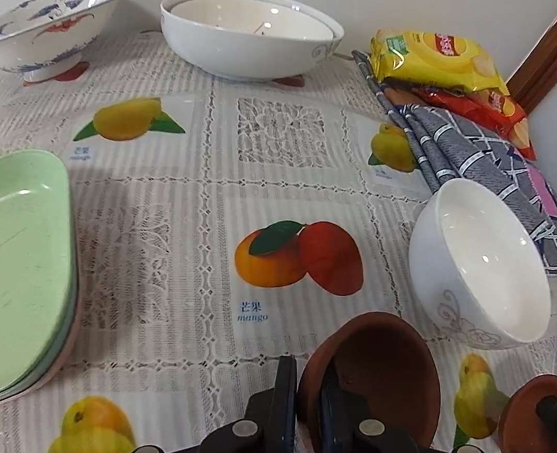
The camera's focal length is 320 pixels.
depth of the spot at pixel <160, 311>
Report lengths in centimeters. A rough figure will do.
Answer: Around 16 centimeters.
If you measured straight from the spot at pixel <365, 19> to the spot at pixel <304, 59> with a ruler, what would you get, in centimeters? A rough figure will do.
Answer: Around 23 centimeters.
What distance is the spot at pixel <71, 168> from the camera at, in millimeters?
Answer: Around 192 millimeters.
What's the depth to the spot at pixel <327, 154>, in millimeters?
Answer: Around 265 millimeters.
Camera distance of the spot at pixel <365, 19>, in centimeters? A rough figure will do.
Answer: Around 40 centimeters.
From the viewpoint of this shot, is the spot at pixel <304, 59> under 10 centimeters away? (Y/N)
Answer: N.
